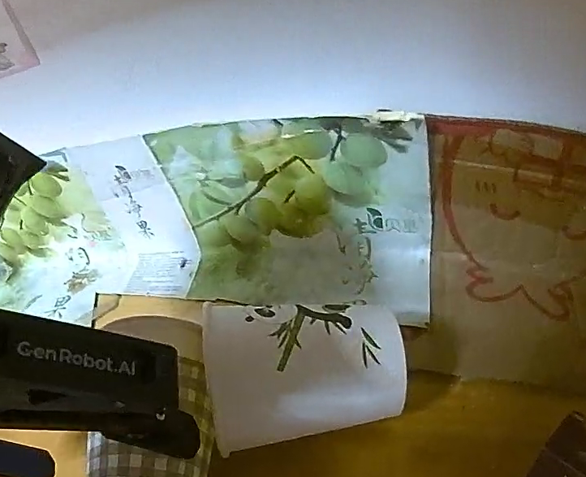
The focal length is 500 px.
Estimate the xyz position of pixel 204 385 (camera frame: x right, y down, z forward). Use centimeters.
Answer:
(-3.7, 6.3, 20.5)

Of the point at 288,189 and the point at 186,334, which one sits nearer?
the point at 186,334

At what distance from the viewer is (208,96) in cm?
26.3

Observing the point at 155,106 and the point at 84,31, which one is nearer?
the point at 84,31

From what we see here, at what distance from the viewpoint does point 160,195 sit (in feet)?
1.045

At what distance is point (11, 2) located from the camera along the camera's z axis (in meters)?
0.229

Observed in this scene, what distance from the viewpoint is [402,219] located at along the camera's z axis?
0.961 feet

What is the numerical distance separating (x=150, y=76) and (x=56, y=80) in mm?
59

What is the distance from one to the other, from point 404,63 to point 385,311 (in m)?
0.120

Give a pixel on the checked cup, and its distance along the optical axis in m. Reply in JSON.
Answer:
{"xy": [151, 472], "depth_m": 0.181}

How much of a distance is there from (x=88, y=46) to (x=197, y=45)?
6.1 cm

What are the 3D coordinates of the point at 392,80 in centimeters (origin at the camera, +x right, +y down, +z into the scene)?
(5.2, -8.0, 24.0)

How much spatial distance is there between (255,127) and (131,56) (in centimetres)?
7.6

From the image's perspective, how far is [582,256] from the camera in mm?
272

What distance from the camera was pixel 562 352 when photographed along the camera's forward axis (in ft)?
0.802

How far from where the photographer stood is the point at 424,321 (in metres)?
0.273

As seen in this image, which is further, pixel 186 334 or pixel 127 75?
pixel 127 75

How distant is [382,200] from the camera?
11.29 inches
